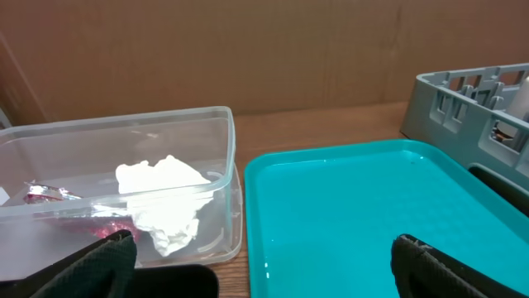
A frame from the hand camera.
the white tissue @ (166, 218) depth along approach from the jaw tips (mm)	146
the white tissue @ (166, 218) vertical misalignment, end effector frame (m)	down: 0.113
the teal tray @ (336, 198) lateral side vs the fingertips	right
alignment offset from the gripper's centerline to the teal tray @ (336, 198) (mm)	right: 94 / down: 142
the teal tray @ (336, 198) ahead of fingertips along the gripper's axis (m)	0.221
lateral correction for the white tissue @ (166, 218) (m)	left: 0.102
